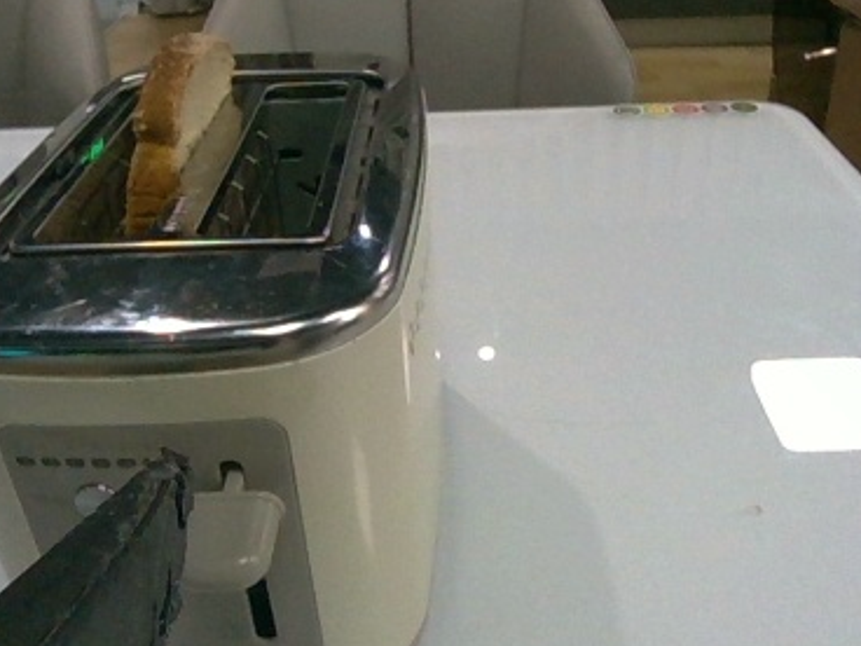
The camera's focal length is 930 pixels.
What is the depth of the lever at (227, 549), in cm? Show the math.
Physical span ≈ 3.0 cm
Opposite edges: (217, 592), (243, 488)
Span in the image = √((243 - 217)² + (592 - 488)²) = 107 px
Depth = focal length × physical span / span in the image = 930 × 3.0 / 107 = 26.1 cm
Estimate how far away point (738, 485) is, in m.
0.464
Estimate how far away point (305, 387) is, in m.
0.261
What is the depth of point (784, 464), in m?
0.475
